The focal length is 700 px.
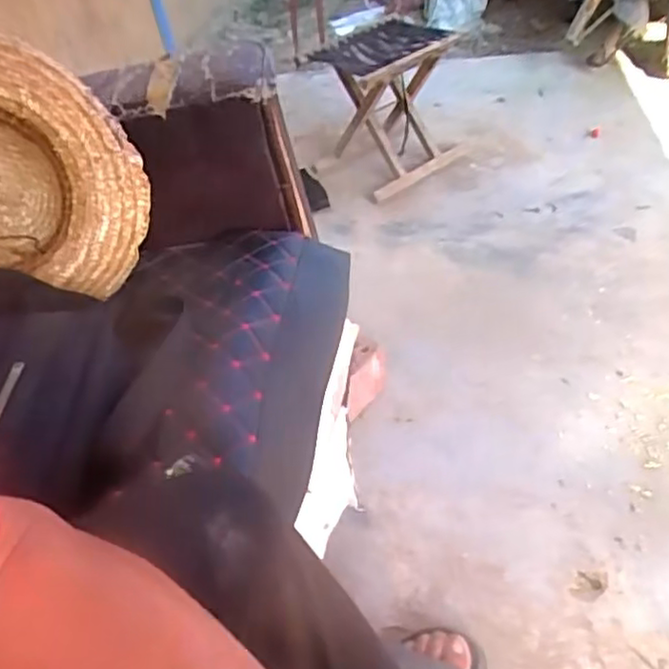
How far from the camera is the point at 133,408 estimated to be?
73.2 centimetres

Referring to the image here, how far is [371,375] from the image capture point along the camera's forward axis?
1.104m

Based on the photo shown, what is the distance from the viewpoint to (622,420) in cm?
106.0

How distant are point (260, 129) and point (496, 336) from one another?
1.869 feet

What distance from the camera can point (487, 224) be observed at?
1517 mm

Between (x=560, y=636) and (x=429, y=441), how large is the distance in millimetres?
341

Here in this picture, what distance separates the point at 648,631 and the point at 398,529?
0.328 m

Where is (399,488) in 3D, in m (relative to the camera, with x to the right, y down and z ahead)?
(0.095, 0.223, 1.009)

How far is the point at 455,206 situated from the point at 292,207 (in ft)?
2.273

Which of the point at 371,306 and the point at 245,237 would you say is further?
the point at 371,306

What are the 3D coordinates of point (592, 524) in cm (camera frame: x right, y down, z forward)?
(34.6, 25.5, 93.5)

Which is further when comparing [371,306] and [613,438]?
[371,306]

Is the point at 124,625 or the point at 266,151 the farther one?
the point at 266,151

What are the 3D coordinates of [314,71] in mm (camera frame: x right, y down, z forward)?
(-61, -825, 2190)

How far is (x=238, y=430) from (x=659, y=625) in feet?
1.842

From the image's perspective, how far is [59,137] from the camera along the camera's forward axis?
0.811 meters

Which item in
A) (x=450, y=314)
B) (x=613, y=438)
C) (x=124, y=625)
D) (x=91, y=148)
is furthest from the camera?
(x=450, y=314)

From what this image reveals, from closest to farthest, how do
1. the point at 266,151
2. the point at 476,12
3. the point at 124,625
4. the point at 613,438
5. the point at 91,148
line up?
the point at 124,625
the point at 91,148
the point at 266,151
the point at 613,438
the point at 476,12

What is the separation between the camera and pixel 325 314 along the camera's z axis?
33.13 inches

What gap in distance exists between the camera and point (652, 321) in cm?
119.6

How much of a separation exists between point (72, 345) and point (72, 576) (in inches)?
17.73

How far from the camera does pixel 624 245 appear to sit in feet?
4.526

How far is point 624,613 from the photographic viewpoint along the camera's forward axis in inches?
33.28
